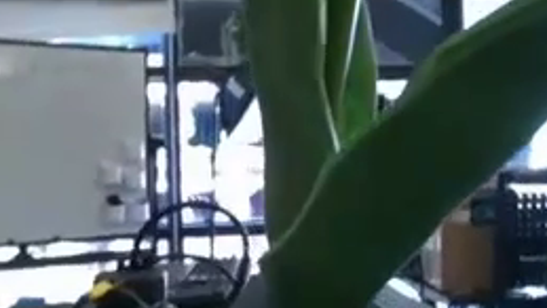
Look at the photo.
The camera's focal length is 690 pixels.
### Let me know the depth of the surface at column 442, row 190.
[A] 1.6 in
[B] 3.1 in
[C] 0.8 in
[B]

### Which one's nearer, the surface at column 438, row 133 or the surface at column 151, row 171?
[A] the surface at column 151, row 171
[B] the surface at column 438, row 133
[B]

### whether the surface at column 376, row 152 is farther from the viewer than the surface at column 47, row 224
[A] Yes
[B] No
[B]

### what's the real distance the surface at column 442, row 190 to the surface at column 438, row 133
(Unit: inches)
0.3 in

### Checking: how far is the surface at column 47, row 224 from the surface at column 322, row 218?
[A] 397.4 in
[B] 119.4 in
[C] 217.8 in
[B]

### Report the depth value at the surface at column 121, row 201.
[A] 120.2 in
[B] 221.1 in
[A]

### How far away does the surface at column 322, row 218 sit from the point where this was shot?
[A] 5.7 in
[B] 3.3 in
[B]

